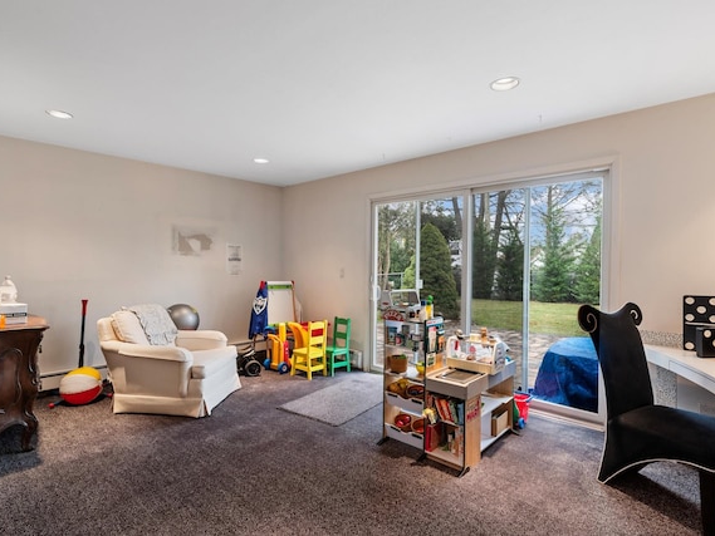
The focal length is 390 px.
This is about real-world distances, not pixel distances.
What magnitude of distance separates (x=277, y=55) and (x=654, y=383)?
338cm

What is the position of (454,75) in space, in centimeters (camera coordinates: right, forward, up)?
(60, 245, 119)

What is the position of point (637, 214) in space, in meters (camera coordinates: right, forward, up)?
(2.07, 2.97, 0.40)

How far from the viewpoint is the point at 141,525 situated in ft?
6.26

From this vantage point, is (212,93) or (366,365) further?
(366,365)

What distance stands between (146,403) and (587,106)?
13.7 ft

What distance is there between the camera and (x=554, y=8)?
1.81 metres

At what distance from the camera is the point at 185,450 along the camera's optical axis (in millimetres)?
2675

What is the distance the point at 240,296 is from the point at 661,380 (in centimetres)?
447

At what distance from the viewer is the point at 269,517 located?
1993 mm

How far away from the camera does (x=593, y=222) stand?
3.28m

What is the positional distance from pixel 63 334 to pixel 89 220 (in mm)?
1183

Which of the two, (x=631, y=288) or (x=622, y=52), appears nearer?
(x=622, y=52)

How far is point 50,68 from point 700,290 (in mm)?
4414

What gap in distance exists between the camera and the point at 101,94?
8.76 ft

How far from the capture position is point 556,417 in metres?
3.37

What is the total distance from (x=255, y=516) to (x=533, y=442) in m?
2.02

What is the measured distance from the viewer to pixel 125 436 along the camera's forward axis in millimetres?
2863

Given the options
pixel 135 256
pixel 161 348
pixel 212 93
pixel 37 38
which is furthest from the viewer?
pixel 135 256

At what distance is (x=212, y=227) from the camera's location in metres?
4.96

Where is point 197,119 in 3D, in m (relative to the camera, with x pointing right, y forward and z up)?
(-1.30, 3.15, 1.20)

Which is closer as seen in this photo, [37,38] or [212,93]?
[37,38]

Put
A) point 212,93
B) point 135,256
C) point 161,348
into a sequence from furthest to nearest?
point 135,256 > point 161,348 > point 212,93
